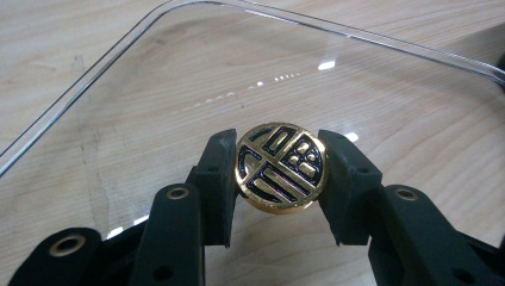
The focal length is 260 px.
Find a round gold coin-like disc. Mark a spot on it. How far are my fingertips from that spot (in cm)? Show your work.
Where the fingertips would meet: pixel (274, 160), depth: about 11.4 cm
Round gold coin-like disc: pixel (281, 168), depth: about 9.0 cm
Forward = object depth - fingertip depth = 9.0 - 11.4 = -2.4 cm
Right of the fingertips: about 0.1 cm
Down from the fingertips: about 0.1 cm
Distance = sqrt(forward^2 + right^2 + down^2) = sqrt((-2.4)^2 + 0.1^2 + 0.1^2) = 2.4 cm
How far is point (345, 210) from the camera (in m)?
0.08
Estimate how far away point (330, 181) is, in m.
0.09
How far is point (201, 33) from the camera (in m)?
0.21
